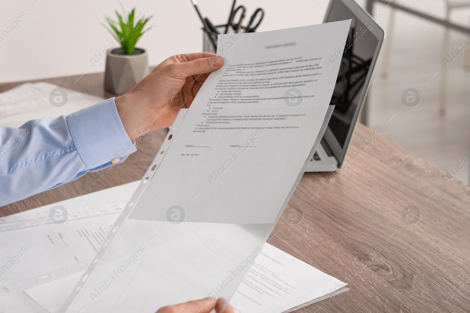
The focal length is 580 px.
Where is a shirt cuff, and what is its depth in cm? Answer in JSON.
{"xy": [100, 134], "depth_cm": 81.9}
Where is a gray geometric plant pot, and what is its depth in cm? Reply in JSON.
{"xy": [124, 70], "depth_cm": 114.4}
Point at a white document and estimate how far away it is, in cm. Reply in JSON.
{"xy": [248, 129], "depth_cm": 69.0}
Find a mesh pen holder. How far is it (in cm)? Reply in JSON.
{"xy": [214, 36], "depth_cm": 105.9}
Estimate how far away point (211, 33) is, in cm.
106.2
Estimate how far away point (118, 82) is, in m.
1.164
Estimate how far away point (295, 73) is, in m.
0.693
